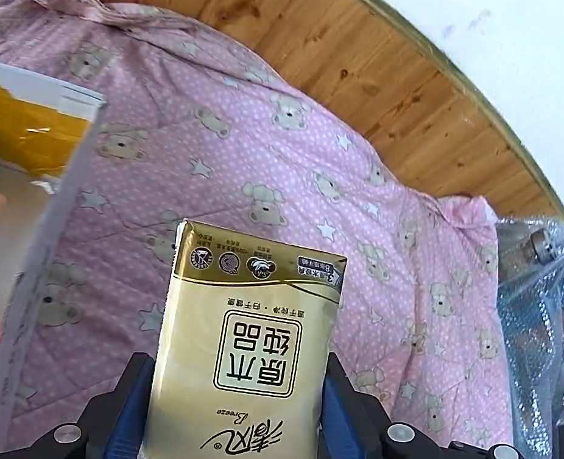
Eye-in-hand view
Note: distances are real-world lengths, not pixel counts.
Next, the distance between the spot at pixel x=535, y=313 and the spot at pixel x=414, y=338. 17.2 in
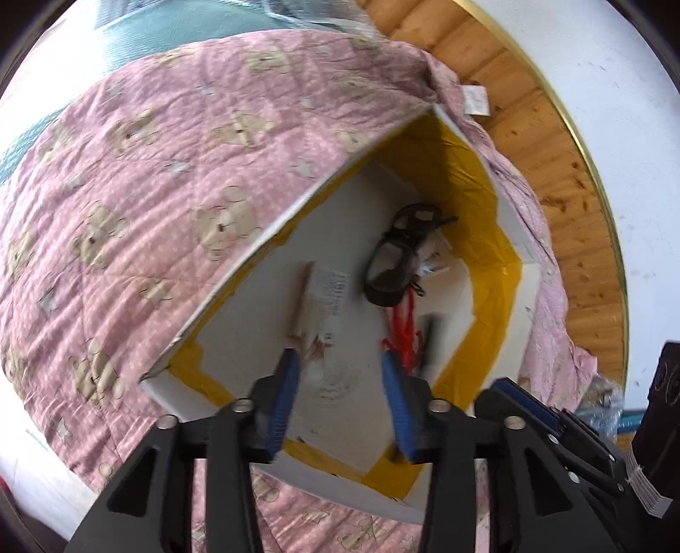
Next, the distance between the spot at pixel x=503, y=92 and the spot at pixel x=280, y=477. 23.6 in
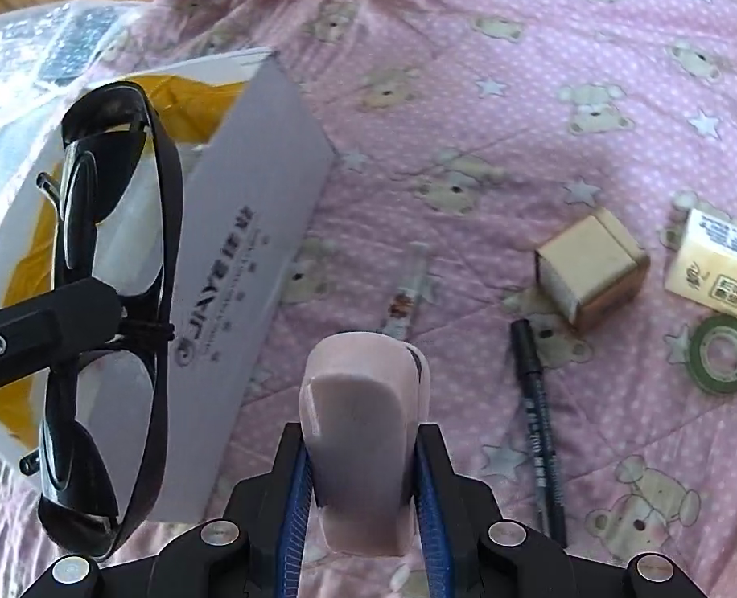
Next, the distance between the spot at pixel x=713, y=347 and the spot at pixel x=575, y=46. 10.5 in
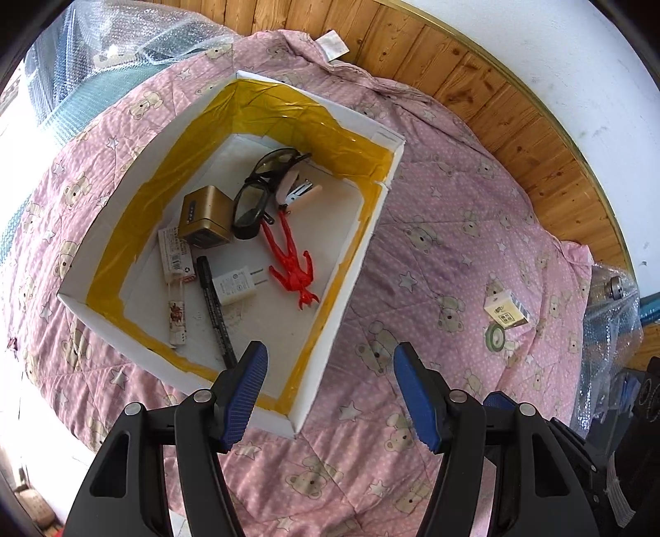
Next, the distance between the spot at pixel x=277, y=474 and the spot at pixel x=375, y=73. 27.3 in
